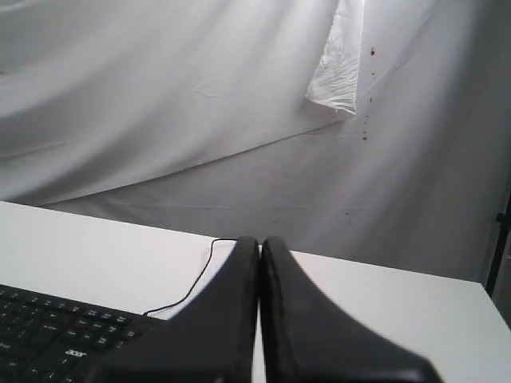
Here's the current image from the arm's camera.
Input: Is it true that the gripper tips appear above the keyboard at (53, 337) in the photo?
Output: yes
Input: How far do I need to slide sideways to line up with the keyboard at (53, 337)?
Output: 221 mm to the left
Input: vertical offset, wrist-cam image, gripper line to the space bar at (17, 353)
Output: 244 mm down
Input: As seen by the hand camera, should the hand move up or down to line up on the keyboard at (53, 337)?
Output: down
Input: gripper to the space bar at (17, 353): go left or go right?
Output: left
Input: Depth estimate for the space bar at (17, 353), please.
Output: ~412 mm
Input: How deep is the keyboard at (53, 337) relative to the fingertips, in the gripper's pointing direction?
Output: ~251 mm
